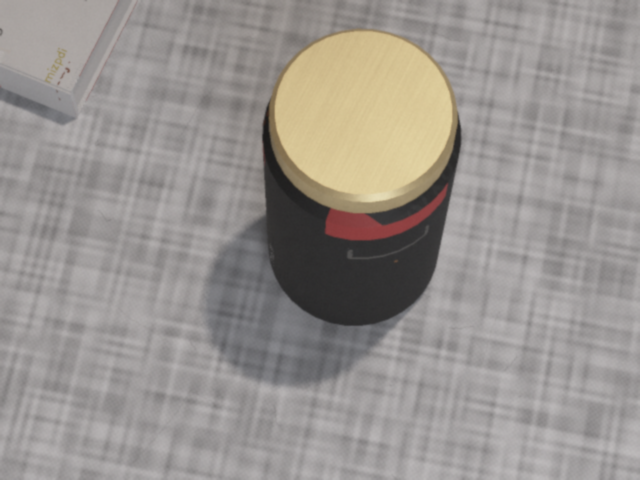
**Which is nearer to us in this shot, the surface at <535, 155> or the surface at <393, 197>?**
The surface at <393, 197>.

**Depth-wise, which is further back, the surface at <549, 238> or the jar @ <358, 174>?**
The surface at <549, 238>.

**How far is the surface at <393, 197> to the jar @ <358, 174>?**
Around 1.4cm.

